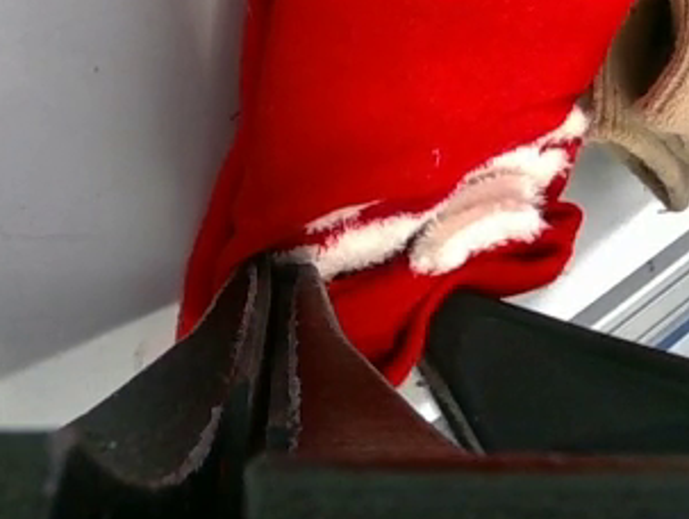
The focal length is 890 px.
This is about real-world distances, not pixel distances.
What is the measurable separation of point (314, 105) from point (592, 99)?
64mm

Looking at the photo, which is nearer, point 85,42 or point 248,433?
point 248,433

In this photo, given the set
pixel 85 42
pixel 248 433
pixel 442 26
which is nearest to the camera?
pixel 248 433

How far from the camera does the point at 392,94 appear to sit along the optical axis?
0.127m

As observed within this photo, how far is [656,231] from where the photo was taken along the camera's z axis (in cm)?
27.6

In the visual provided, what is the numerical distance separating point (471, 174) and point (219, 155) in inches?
1.74

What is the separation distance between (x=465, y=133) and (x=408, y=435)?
0.235ft

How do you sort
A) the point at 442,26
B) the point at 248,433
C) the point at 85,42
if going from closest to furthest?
the point at 248,433 < the point at 85,42 < the point at 442,26

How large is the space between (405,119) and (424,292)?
4.1 centimetres

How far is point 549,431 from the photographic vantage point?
167mm

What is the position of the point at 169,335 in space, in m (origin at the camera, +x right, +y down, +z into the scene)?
(-0.030, 0.013, 0.153)

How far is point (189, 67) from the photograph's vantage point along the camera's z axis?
0.114m

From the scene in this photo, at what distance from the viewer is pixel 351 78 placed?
0.122 meters

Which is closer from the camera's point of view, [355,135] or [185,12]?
[185,12]

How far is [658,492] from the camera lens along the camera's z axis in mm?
34

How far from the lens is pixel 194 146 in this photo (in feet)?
0.409

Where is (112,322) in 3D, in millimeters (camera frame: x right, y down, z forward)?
(-37, 10, 141)

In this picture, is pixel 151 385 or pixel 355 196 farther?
pixel 355 196

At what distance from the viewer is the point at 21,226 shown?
115mm

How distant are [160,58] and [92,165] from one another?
0.68 inches

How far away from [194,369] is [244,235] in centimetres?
4.0

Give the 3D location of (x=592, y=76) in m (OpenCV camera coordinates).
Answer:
(0.042, -0.031, 0.149)

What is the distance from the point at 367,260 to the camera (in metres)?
0.152
